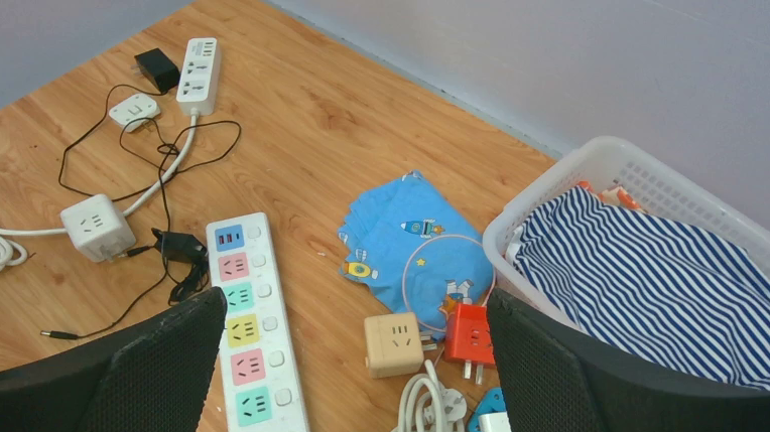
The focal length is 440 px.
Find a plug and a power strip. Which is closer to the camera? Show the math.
Plug: pixel (467, 329), depth ≈ 45.8 cm
Power strip: pixel (203, 57), depth ≈ 72.4 cm
Comparison: 45.8 < 72.4
Closer: plug
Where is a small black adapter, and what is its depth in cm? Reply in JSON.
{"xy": [158, 69], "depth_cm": 70.5}
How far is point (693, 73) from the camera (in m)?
0.491
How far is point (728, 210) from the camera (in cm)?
50.0
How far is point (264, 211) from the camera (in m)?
0.605
